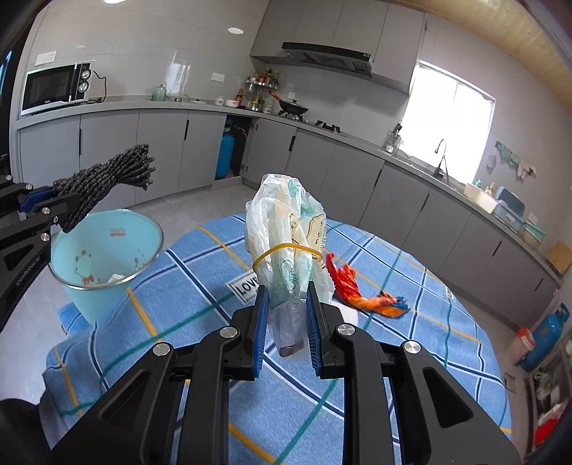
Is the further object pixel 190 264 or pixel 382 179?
pixel 382 179

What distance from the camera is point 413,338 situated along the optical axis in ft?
0.872

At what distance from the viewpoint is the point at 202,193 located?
6.170ft

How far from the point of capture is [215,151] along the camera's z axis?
1.731m

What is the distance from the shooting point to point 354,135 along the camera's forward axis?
2.085 meters

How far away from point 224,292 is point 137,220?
0.854 ft

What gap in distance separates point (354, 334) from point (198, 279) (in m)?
0.230

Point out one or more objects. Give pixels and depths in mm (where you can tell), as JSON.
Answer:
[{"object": "wok", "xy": [291, 106], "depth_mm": 1936}, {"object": "orange-red wrapper", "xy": [356, 300], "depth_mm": 296}, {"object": "microwave", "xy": [54, 88]}, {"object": "rolled clear plastic bag", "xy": [290, 250]}, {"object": "blue plaid tablecloth", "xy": [434, 337], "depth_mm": 270}, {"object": "light blue trash bin", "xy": [104, 258], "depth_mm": 363}]

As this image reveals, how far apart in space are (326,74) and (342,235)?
238.0 centimetres

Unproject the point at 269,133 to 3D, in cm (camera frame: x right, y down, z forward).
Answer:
(-13.5, -96.8, 196.2)

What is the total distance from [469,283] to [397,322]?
193.0 cm

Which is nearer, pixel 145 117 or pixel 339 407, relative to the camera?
pixel 339 407

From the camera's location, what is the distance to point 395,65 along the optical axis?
1341 mm

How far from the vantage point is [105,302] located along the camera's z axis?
21.6 cm

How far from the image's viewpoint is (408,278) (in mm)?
396

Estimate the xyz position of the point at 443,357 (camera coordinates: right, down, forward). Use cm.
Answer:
(24.5, 18.7, 23.2)

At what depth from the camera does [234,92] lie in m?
2.148

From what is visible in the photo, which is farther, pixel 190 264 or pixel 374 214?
pixel 374 214
